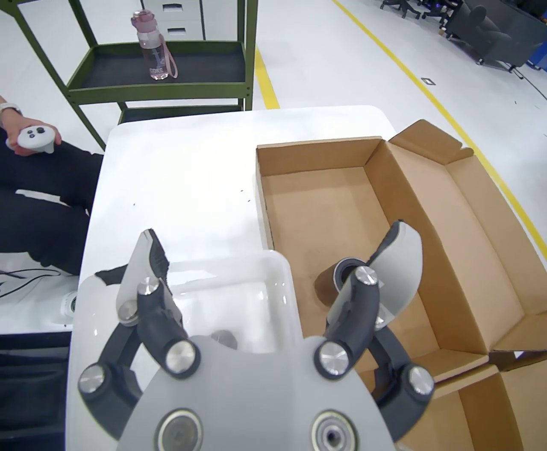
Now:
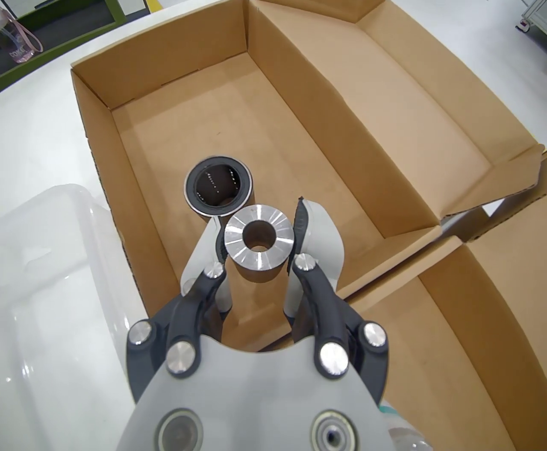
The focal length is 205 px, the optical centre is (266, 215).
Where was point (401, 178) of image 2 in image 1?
[469, 314]
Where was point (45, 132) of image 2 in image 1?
[201, 170]
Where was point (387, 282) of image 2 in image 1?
[449, 384]
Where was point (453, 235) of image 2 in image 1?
[493, 364]
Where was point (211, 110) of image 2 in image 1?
[330, 203]
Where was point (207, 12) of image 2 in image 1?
[355, 142]
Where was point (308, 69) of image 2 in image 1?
[418, 211]
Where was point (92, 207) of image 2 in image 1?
[289, 275]
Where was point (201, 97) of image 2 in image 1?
[325, 190]
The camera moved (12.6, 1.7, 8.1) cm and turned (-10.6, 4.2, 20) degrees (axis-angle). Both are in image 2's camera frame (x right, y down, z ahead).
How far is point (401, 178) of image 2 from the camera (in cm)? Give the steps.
In image 1: (469, 314)
Lens distortion: too large to triangulate
Depth ≈ 15.3 cm
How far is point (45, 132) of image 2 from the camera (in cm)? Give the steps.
In image 1: (201, 170)
Lens distortion: too large to triangulate
Depth ≈ 25.5 cm
